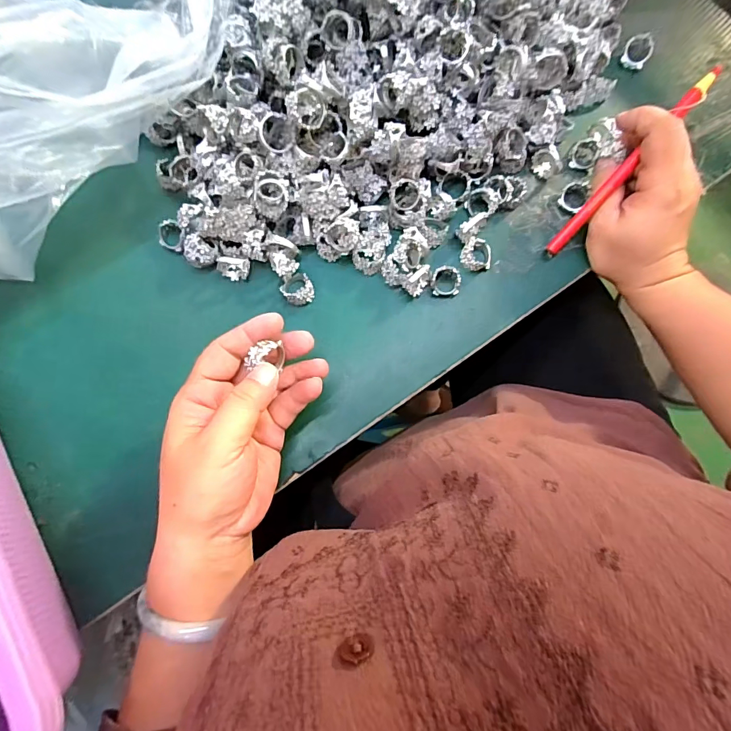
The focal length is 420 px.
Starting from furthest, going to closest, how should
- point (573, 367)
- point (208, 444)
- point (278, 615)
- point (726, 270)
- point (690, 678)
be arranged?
point (726, 270) > point (573, 367) > point (208, 444) > point (278, 615) > point (690, 678)

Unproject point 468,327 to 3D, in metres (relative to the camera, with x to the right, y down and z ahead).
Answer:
(0.077, -0.029, 0.315)

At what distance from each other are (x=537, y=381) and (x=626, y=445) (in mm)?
102

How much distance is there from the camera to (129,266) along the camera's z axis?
0.316 meters

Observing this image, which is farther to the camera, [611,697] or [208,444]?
[208,444]

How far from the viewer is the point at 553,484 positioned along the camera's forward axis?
16.3 cm

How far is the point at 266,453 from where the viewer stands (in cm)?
25.6

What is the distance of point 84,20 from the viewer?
0.207 m

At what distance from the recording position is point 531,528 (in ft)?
0.488

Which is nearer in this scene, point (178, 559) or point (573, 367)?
point (178, 559)

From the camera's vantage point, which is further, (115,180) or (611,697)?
(115,180)

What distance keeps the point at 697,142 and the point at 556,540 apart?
37.6 cm

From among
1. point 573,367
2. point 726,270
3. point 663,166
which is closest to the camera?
point 663,166

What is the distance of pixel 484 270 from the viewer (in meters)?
0.323

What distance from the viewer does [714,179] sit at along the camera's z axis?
1.112 feet

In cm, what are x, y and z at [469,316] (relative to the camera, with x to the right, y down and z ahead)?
(7.8, -3.7, 31.7)

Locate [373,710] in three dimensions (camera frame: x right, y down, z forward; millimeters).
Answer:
(3, 111, 135)

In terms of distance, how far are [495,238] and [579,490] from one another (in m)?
0.224

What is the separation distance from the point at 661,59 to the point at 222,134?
383 mm

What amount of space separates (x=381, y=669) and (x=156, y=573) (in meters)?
0.144

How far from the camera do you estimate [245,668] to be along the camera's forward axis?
6.45 inches

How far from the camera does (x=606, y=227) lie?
0.302 metres

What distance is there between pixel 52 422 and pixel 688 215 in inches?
18.02
